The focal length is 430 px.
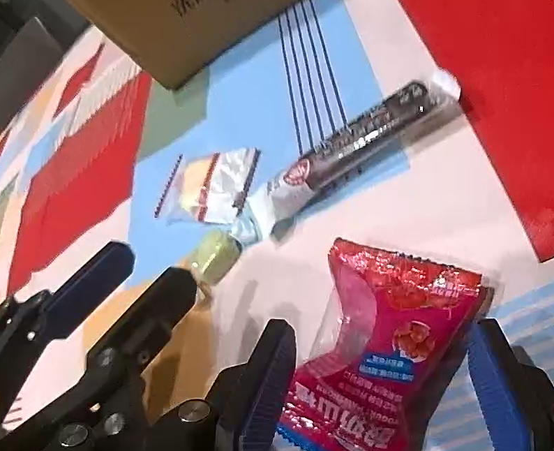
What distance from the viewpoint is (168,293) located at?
0.156 metres

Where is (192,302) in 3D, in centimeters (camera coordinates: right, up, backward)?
(-3.4, -3.0, -16.6)

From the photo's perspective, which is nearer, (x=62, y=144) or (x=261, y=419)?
(x=261, y=419)

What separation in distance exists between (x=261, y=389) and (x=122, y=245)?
122 millimetres

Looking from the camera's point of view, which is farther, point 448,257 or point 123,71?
point 123,71

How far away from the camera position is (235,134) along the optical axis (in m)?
0.253

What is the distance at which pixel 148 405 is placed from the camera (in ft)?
0.683

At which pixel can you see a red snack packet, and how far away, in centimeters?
(390, 361), 12.2 centimeters

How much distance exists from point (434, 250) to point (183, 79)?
250 mm

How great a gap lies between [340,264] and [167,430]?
0.092 m

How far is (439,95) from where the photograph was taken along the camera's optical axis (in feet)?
0.526

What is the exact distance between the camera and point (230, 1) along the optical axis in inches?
10.69

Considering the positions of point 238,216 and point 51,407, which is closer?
point 51,407

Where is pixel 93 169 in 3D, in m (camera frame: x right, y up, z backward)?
(-0.169, 0.047, -0.365)

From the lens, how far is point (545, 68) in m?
0.150

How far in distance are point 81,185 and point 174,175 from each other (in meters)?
0.161

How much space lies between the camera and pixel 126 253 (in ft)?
0.630

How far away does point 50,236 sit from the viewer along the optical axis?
37.2cm
